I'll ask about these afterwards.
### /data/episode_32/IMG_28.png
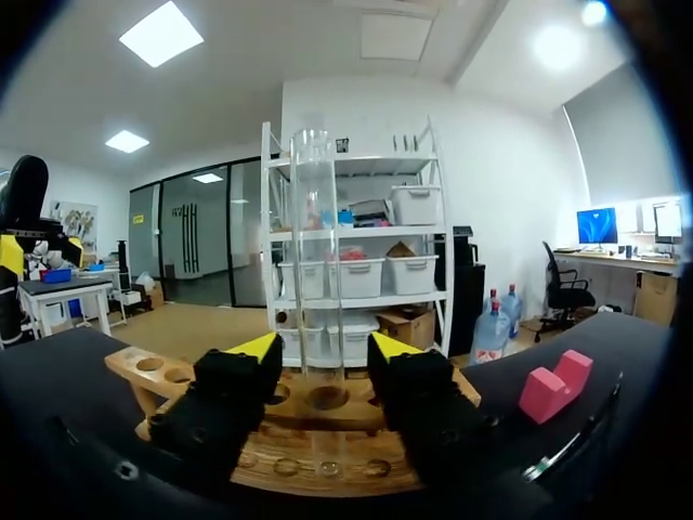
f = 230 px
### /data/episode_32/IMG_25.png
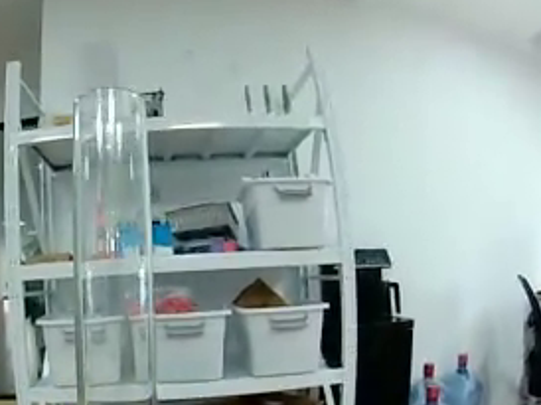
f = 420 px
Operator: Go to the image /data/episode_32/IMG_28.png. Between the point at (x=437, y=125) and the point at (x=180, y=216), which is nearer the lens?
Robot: The point at (x=437, y=125)
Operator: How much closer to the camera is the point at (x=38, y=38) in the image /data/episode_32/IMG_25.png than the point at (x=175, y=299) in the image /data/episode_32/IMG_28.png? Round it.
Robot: 99cm
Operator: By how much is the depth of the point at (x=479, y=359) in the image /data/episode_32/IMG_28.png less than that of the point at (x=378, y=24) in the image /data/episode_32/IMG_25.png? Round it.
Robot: 107cm
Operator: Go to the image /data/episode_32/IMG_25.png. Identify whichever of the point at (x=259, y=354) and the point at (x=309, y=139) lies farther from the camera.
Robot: The point at (x=309, y=139)
